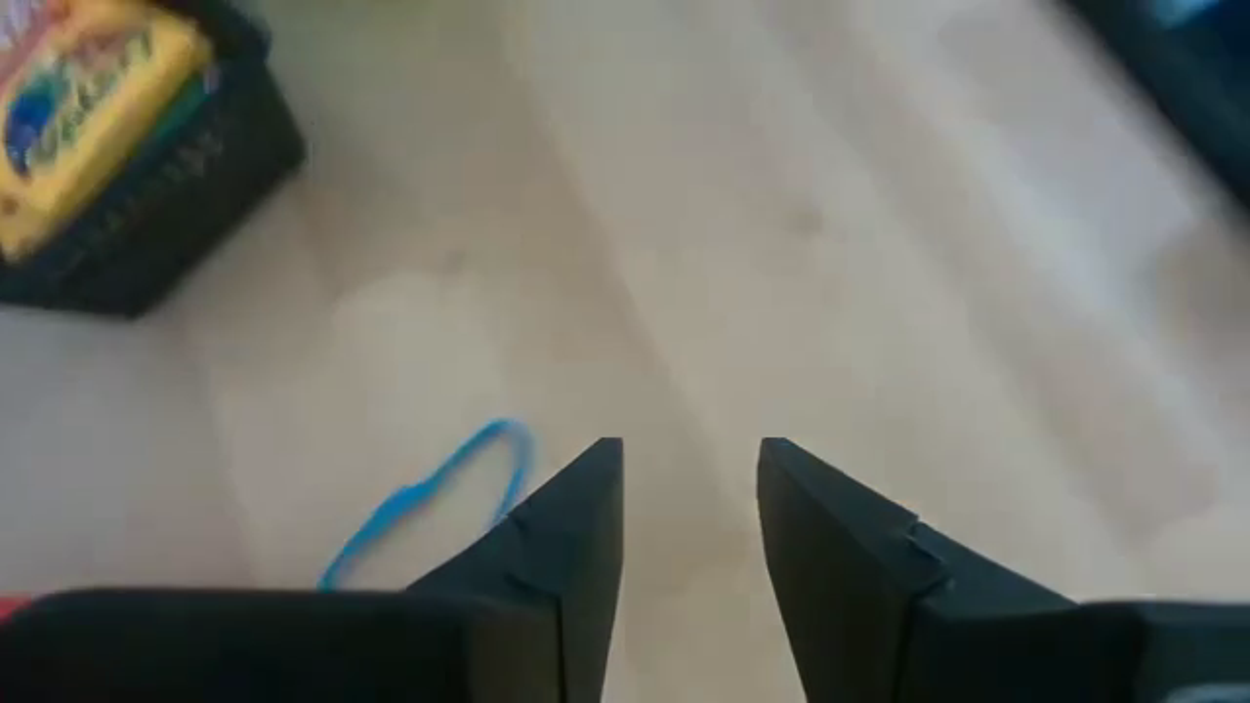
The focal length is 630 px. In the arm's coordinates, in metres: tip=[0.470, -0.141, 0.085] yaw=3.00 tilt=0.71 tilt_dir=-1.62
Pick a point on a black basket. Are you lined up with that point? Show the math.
Black basket: pixel (188, 188)
Going straight down, the gripper lands at: (688, 519)
Gap right in the image ≈ -0.151 m
Gap up in the image ≈ 0.098 m
Image right, in the arm's axes = (cos(yaw), sin(yaw)) = (cos(3.00), sin(3.00)) = (-0.990, 0.141)
Image up, in the arm's axes = (-sin(yaw), cos(yaw)) = (-0.141, -0.990)
Move = gap right * image right + gap up * image up = -0.151 * (-0.990, 0.141) + 0.098 * (-0.141, -0.990) = (0.136, -0.118) m
New position = tip + move = (0.470, -0.141) + (0.136, -0.118) = (0.606, -0.259) m
Distance to move = sqrt(0.136^2 + (-0.118)^2) = 0.180 m
Lined up (within 0.02 m)? 0.180 >= 0.02, so no
